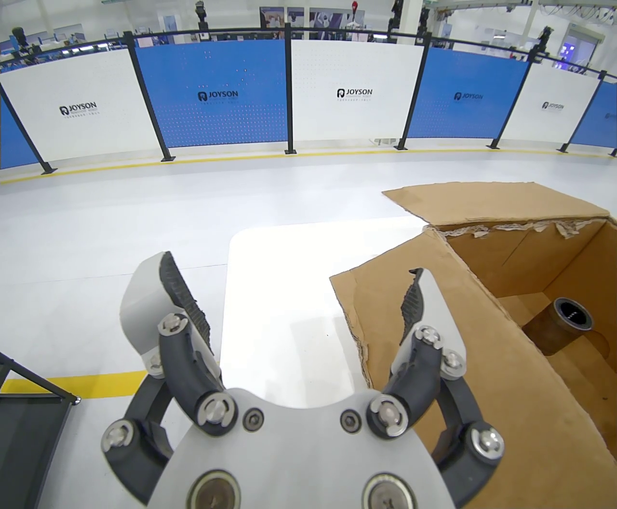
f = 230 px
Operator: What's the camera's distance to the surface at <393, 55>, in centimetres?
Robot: Roughly 229.8 cm.
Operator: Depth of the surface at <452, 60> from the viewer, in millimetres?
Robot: About 2392 mm.
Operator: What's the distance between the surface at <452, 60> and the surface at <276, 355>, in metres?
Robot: I get 3.597 m.
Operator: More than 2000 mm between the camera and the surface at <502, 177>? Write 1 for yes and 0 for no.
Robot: 1
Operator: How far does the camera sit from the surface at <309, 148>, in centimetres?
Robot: It's about 280.3 cm away.
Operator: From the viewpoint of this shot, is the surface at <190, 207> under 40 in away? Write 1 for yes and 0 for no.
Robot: 0
